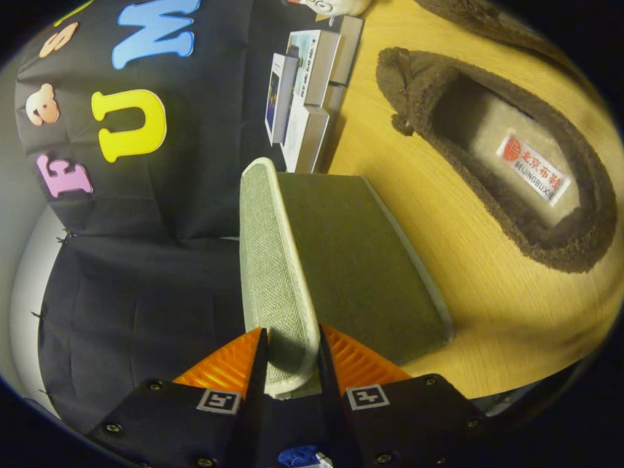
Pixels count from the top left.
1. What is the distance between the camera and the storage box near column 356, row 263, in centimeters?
20.9 cm.
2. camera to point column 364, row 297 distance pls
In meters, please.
0.186 m.
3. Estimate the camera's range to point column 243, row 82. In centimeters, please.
57.5 cm.
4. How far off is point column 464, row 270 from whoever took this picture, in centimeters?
19.2 cm.
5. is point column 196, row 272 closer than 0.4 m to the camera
No.
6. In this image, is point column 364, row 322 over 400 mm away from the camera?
No.
